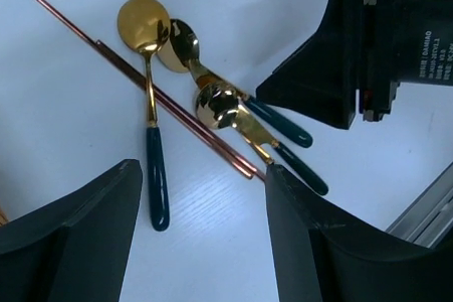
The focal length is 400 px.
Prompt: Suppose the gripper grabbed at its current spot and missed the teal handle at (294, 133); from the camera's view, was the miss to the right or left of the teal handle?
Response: left

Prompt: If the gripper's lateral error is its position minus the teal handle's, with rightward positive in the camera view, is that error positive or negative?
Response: negative

